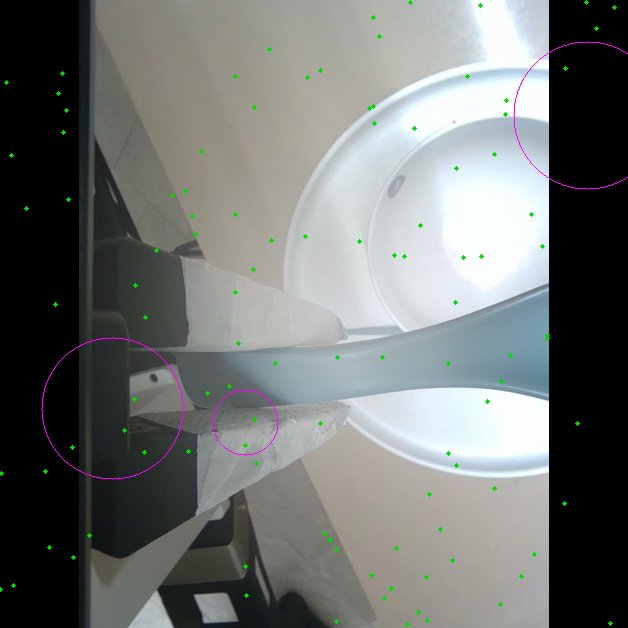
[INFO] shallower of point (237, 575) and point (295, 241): point (295, 241)
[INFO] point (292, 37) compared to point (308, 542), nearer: point (292, 37)
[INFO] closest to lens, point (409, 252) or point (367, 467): point (409, 252)
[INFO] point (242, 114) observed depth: 344 millimetres
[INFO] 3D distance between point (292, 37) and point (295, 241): 150 millimetres
